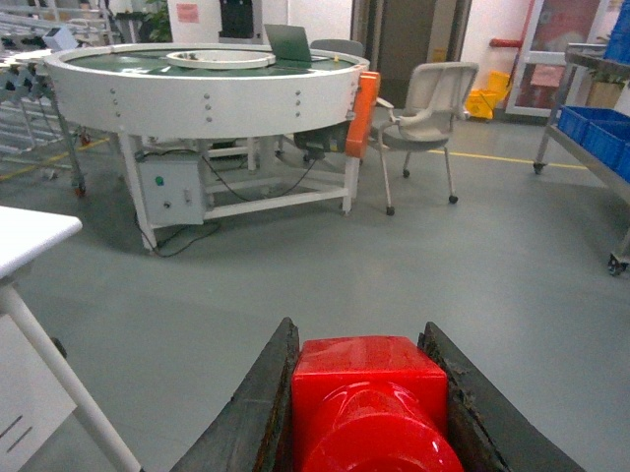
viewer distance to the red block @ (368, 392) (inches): 2.9
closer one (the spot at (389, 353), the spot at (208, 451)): spot at (208, 451)
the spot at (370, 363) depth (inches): 3.2
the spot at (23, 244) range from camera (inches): 24.5
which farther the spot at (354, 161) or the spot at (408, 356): spot at (354, 161)
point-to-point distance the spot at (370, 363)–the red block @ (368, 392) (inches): 0.4
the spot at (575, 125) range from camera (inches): 102.9
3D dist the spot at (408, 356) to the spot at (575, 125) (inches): 124.1
